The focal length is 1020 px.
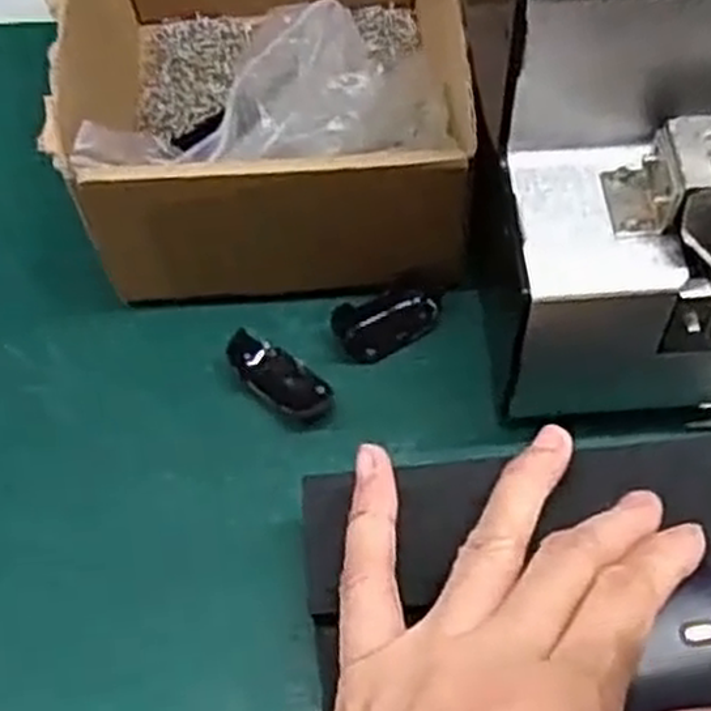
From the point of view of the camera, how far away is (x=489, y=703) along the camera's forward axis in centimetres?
24.1

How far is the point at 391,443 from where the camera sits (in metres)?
0.371

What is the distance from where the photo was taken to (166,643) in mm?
340

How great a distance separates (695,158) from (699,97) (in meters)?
0.050

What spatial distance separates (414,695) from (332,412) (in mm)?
146

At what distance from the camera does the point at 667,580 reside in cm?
27.0

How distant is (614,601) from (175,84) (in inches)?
12.22

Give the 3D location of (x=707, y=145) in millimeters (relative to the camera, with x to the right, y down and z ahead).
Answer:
(104, -62, 299)

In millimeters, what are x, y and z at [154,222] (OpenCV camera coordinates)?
(-70, -46, 371)

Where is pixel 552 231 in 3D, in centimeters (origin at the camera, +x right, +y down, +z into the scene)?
(6.1, -3.8, 31.4)

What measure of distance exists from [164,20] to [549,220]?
0.255 m

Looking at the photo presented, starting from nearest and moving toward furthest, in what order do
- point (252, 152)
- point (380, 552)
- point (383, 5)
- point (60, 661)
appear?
point (380, 552)
point (60, 661)
point (252, 152)
point (383, 5)

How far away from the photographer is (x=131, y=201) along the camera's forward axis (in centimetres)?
36.4

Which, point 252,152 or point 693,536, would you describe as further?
point 252,152

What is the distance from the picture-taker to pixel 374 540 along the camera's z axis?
0.930 ft

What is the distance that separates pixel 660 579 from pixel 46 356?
0.255m

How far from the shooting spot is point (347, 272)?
1.301 feet

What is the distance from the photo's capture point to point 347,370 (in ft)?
1.276

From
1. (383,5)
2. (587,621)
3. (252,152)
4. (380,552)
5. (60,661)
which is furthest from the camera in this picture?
(383,5)

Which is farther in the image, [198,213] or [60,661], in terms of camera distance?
[198,213]

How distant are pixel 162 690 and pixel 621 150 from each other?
227mm

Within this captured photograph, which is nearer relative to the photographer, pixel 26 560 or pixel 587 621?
pixel 587 621

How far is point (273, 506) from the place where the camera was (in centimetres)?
36.2
